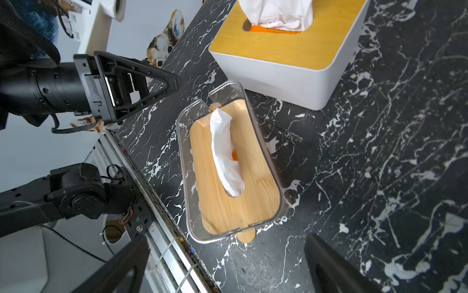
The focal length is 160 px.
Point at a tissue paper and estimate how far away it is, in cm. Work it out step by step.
Location: (228, 168)
Opposite edges: (217, 109), (233, 196)
Size in pixels = √((233 - 217)² + (196 - 109)²) = 88 px
Real size ≈ 10.7 cm
Distance from the camera = focal length × real size / size in pixels = 160 × 10.7 / 88 = 19.5 cm
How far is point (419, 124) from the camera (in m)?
0.21
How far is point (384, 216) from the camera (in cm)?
20.0
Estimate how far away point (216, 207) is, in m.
0.21
